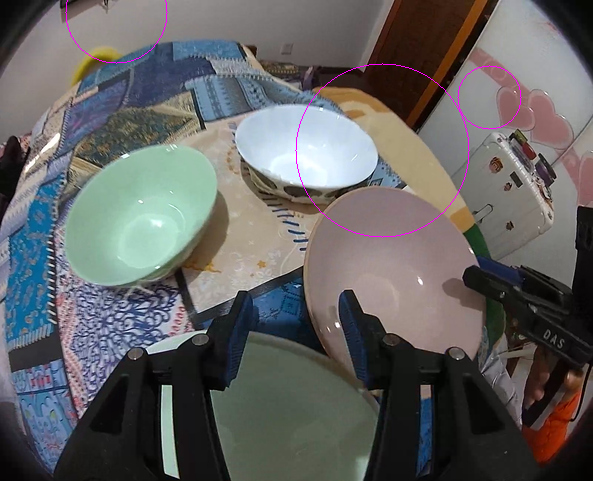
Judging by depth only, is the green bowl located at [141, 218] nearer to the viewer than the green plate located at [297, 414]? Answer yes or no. no
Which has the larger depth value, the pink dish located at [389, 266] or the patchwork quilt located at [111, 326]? the pink dish
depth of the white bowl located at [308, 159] around 0.260 m
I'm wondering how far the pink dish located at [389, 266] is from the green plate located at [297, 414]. around 0.141 m
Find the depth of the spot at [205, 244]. around 0.176 m
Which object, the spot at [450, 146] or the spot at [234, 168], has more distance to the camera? the spot at [450, 146]
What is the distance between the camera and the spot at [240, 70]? around 0.387 m
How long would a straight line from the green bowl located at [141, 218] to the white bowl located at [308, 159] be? around 0.196 m
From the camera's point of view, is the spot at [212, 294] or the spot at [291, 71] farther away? the spot at [291, 71]
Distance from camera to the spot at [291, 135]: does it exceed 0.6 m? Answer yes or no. no
